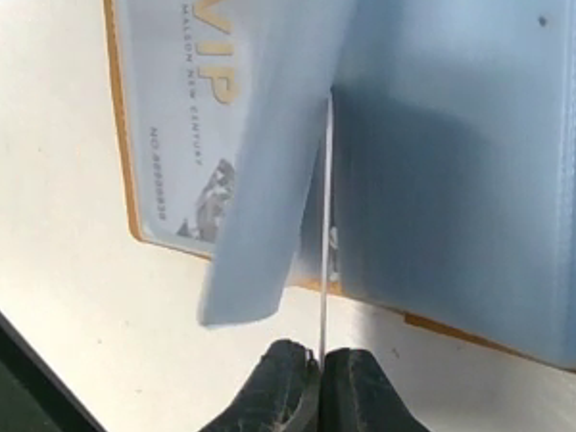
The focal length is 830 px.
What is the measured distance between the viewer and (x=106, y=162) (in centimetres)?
26.1

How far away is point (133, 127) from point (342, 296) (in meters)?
0.080

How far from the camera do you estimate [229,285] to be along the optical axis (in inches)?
6.95

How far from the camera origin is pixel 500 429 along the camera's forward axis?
179 mm

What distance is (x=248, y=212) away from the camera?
6.87 inches

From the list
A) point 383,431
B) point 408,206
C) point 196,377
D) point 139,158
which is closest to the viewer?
point 383,431

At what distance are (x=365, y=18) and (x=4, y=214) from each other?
199 mm

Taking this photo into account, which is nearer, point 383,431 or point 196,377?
point 383,431

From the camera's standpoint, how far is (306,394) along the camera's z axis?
0.119 meters

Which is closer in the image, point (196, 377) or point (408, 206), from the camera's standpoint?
point (408, 206)

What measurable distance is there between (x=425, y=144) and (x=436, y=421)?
68 millimetres

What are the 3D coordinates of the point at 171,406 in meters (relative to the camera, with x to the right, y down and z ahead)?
(-0.038, 0.063, 0.272)

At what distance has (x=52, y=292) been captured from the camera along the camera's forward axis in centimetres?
30.9

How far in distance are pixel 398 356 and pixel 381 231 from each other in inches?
1.36

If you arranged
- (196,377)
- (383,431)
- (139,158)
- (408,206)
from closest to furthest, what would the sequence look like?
(383,431) → (408,206) → (139,158) → (196,377)

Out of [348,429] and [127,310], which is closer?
[348,429]

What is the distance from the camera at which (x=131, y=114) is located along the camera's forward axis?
0.762 feet

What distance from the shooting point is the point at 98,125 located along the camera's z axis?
0.848 ft

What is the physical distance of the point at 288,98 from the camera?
17.1 centimetres

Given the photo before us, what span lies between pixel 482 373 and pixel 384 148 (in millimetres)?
54

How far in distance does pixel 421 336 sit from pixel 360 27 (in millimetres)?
70

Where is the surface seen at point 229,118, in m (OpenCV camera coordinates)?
(-0.014, -0.023, 0.202)

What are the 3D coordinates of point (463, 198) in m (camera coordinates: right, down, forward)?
(0.034, -0.003, 0.161)
